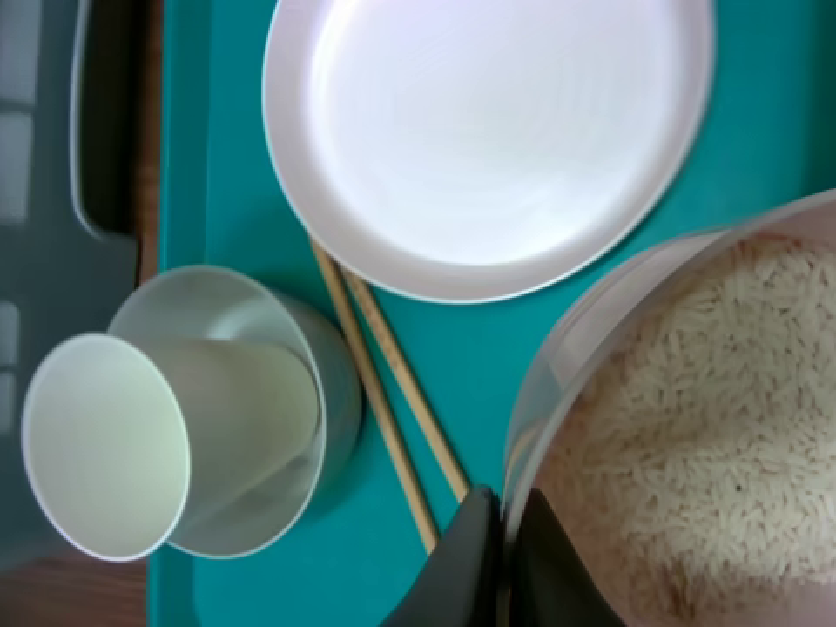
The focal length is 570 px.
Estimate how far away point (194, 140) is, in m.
0.281
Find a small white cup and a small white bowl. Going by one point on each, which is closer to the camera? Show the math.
Small white cup: pixel (166, 420), depth ≈ 18.5 cm
Small white bowl: pixel (201, 302), depth ≈ 26.0 cm
Depths: 18.5 < 26.0
Closer to the camera: small white cup
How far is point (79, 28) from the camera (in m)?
0.260
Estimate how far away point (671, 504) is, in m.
0.120
